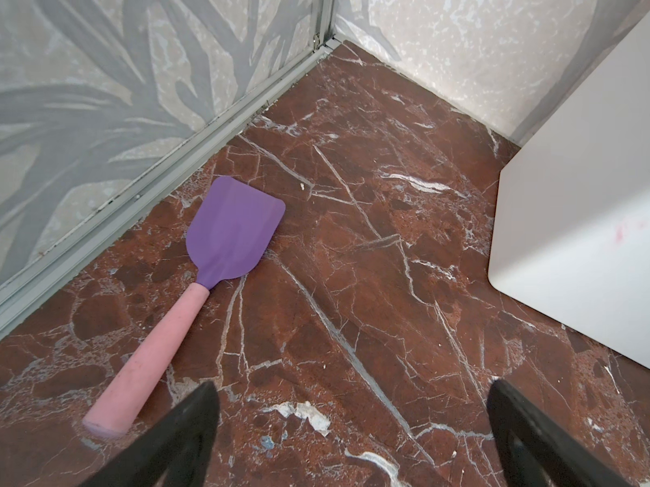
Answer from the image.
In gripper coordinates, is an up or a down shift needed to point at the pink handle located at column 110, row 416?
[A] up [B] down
[B] down
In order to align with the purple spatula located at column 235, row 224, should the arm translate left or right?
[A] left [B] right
[A] left
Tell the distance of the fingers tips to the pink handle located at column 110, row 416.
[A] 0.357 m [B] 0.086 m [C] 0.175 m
[C] 0.175 m
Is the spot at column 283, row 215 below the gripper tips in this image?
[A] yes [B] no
[B] no
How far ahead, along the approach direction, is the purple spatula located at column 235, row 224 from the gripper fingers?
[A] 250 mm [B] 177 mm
[B] 177 mm
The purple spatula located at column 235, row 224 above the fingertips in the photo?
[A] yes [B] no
[A] yes
